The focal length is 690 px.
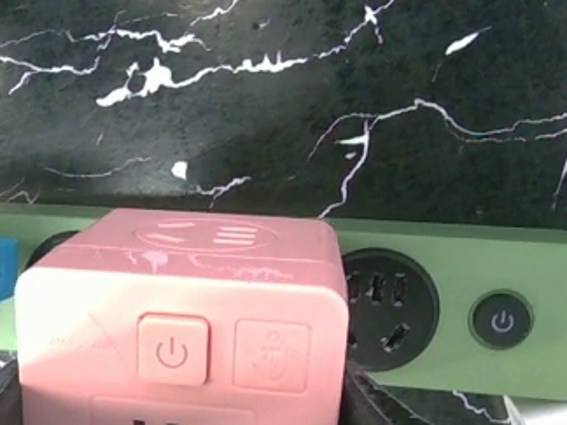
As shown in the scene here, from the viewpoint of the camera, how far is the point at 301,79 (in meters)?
0.226

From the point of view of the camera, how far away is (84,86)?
0.229 metres

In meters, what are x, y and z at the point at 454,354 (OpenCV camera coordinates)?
(0.049, 0.041, 0.203)

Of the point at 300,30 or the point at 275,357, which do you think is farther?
the point at 300,30

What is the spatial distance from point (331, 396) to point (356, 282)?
0.086 metres

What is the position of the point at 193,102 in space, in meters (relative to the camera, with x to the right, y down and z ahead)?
(-0.030, -0.036, 0.228)

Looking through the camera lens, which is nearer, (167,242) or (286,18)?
(167,242)

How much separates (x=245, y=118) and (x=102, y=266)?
0.117 metres

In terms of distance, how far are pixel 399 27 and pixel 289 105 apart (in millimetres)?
40

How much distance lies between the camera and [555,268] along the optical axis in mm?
199

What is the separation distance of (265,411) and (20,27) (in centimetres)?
17.0

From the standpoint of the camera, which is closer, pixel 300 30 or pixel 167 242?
pixel 167 242

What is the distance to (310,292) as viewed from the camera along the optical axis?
115 millimetres

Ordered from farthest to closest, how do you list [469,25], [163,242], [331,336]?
1. [469,25]
2. [163,242]
3. [331,336]

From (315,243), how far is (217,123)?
0.095 meters

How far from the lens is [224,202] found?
0.758 ft

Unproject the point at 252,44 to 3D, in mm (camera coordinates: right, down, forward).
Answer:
(-10, -53, 226)

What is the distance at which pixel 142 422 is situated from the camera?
121mm

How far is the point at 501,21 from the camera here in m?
0.222

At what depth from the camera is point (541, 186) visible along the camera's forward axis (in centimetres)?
22.6

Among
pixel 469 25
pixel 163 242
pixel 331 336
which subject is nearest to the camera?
pixel 331 336

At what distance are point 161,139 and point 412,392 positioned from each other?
0.393 ft

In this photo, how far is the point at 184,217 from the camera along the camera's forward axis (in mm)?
162
